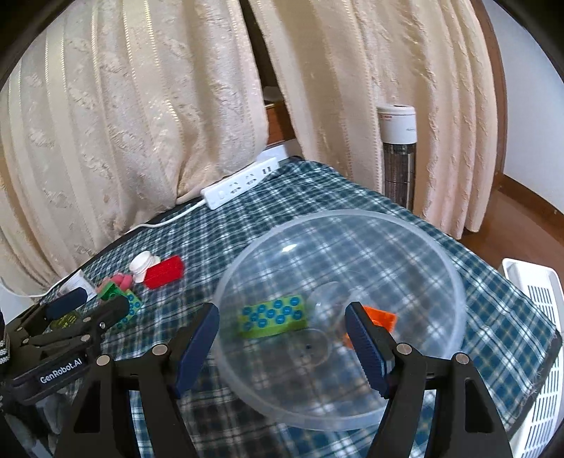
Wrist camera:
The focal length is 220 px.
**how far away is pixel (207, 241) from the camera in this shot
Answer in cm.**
34.3 cm

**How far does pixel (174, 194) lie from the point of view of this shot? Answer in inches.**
17.7 in

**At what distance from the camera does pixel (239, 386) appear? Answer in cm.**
12.3 cm

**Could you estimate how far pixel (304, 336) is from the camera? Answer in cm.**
18.0 cm

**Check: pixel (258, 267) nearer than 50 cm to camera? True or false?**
true

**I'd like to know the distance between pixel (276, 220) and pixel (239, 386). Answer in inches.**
9.8 in

